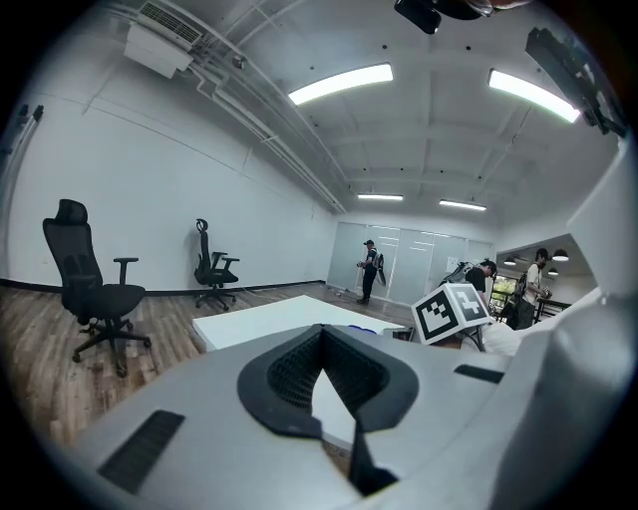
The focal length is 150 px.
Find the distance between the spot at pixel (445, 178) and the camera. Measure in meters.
2.92m
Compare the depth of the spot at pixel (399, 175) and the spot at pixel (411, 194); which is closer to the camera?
The spot at pixel (399, 175)
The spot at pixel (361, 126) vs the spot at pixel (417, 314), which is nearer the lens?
The spot at pixel (417, 314)
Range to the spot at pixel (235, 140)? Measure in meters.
2.01m
